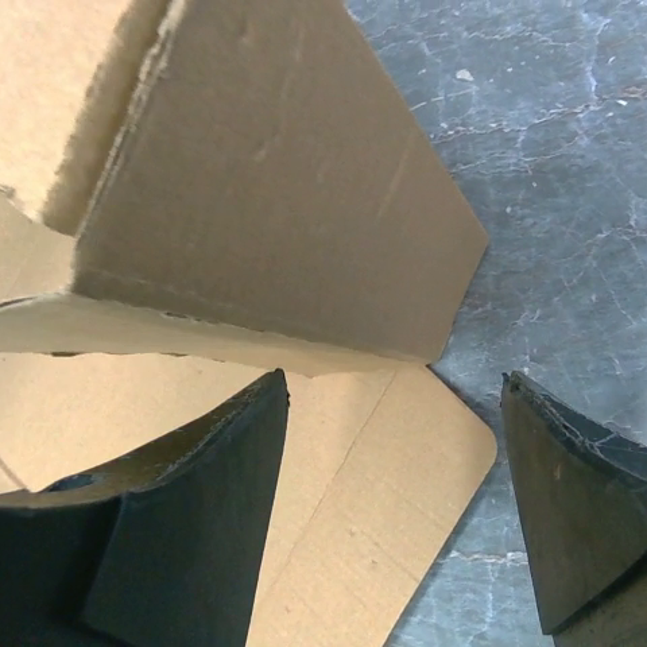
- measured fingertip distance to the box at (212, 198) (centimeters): 7.7
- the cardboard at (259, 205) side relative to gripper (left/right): left
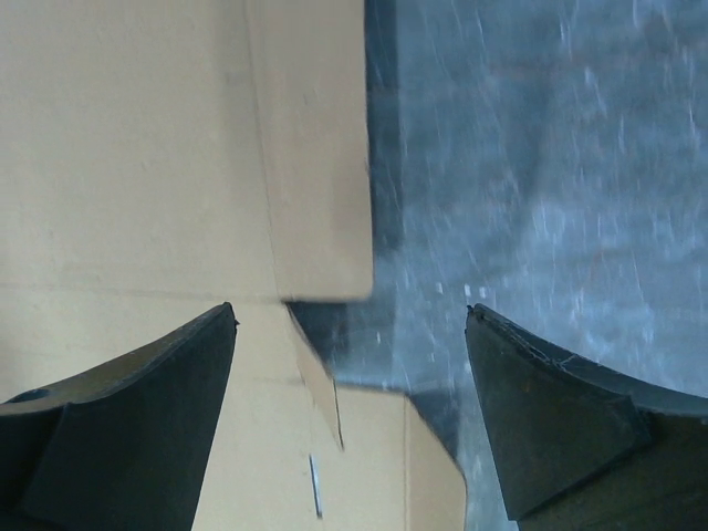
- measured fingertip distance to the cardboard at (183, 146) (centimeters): 13.5
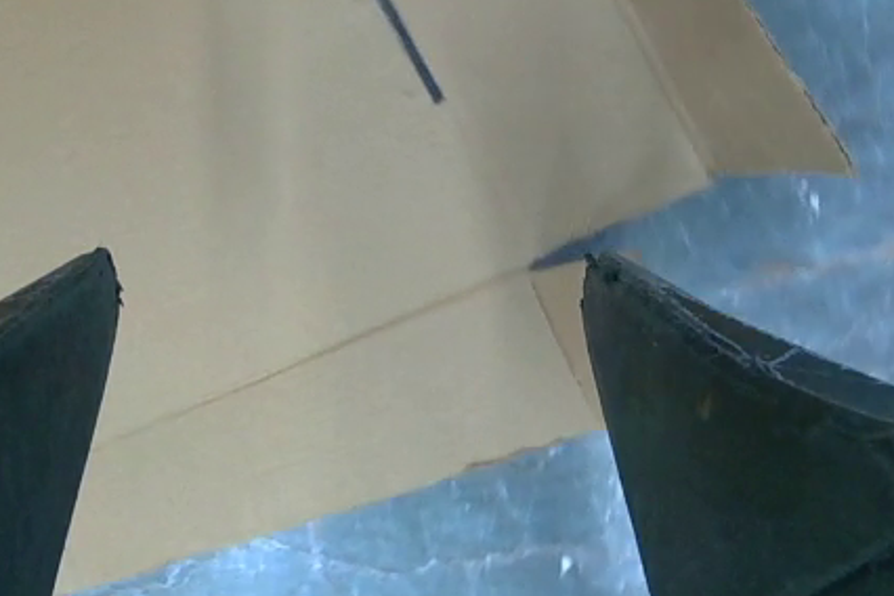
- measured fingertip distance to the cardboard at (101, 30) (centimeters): 22.3
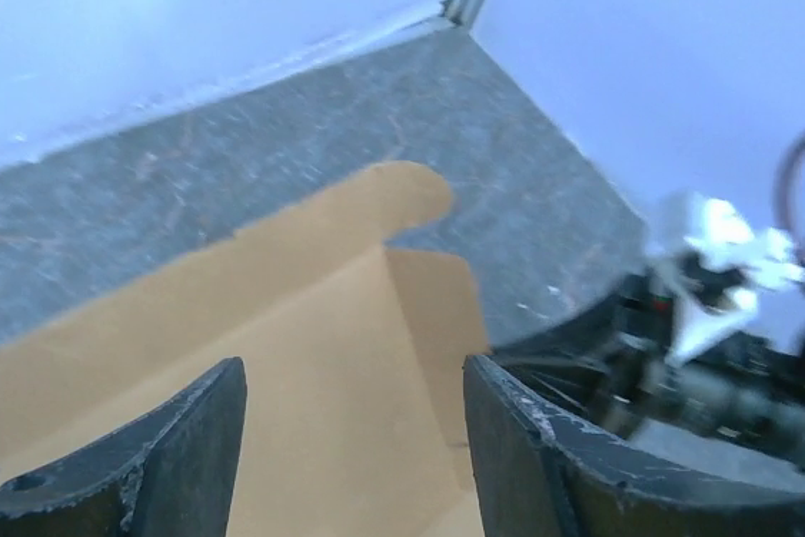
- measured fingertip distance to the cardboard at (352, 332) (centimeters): 22.8
